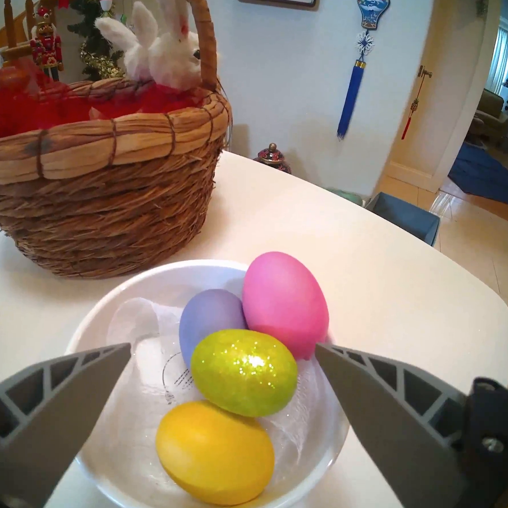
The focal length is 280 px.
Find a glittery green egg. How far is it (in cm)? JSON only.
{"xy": [244, 370], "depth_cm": 10.1}
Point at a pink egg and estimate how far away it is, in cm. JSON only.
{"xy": [285, 307], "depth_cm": 12.5}
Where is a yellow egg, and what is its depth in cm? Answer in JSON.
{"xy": [217, 452], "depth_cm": 10.2}
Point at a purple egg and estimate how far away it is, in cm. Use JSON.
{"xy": [212, 311], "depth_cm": 14.8}
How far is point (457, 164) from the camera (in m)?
2.612
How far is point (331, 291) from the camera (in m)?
0.237
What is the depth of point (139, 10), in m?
0.212
